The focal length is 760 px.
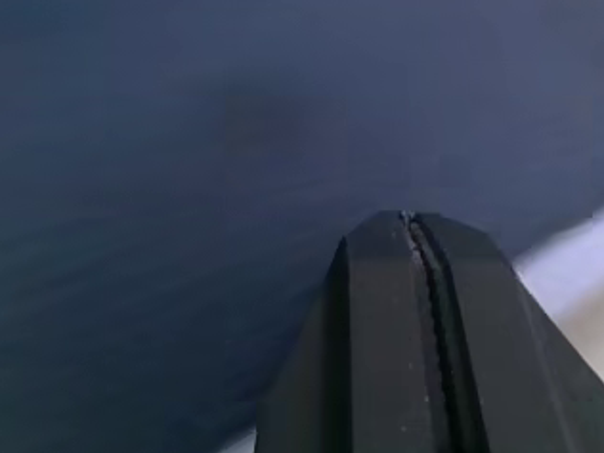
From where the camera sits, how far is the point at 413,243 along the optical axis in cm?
8.3

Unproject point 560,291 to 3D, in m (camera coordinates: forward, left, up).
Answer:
(0.106, -0.037, -0.009)

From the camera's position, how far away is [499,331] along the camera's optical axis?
6.8 centimetres

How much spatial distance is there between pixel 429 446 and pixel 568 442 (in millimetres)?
12

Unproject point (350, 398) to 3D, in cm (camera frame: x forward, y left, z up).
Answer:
(6.3, -0.4, -1.4)

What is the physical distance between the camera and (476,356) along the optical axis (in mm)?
66

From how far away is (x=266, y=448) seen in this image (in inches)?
2.59

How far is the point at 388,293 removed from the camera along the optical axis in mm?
73

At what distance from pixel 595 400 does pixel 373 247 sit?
1.03 inches

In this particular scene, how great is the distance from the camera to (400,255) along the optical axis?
0.079 meters

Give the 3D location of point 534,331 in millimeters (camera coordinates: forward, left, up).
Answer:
(70, -22, -10)

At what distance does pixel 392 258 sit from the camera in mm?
78

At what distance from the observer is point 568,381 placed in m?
0.068

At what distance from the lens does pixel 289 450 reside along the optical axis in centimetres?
6.4
